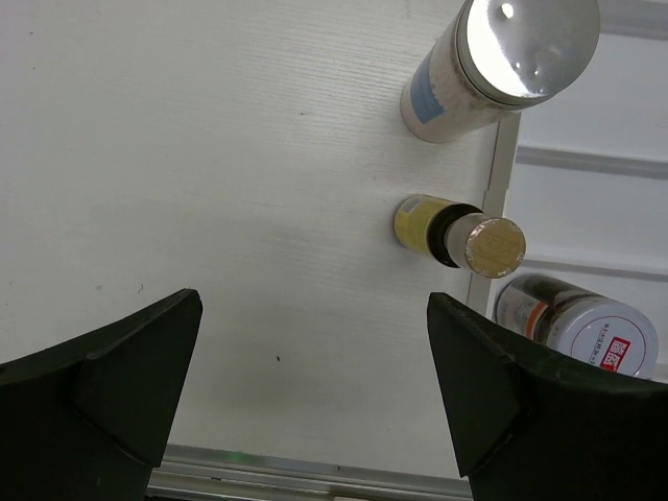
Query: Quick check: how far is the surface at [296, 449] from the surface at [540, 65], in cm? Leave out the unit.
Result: 34
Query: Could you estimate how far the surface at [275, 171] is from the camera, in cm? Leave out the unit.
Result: 32
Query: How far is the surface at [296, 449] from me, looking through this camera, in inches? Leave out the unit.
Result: 14
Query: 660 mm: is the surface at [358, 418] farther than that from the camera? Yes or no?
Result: No
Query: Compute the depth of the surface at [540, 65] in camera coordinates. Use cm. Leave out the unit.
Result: 17
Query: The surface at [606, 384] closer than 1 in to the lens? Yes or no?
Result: No
